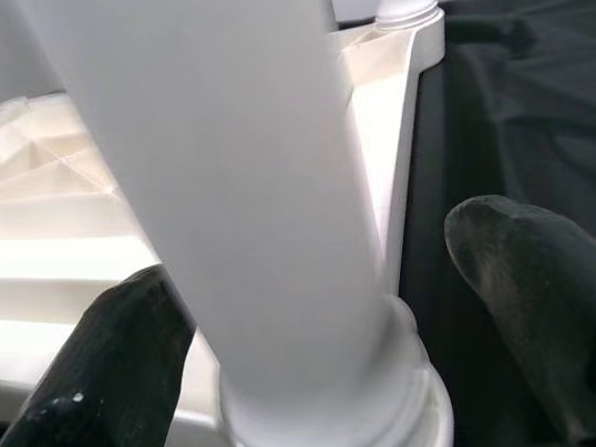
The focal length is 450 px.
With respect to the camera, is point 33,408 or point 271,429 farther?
point 271,429

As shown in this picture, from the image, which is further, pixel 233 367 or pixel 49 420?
pixel 233 367

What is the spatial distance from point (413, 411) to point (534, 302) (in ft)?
0.107

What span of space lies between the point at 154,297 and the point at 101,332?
0.011m

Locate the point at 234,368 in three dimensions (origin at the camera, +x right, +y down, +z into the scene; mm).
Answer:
(-11, 26, 80)

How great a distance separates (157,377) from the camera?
0.072 m

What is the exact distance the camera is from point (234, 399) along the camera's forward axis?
8.6 centimetres

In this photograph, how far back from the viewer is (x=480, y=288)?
8.8 cm

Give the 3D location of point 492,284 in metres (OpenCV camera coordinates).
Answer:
(0.034, 0.011, 0.081)

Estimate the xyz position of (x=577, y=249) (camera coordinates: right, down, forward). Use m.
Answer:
(0.043, 0.004, 0.071)

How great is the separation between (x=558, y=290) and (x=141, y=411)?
2.53 inches

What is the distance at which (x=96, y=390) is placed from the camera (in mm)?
60

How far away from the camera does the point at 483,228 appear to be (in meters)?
0.086

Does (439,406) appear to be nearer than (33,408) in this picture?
No

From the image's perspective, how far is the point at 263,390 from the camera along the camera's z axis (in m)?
0.082

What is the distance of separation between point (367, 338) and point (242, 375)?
24 millimetres

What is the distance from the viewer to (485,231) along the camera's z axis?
85 millimetres

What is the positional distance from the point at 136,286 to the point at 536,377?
67 millimetres

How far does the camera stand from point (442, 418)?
0.092 meters

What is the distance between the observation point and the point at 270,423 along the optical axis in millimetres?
84

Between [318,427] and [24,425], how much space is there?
4.8 centimetres
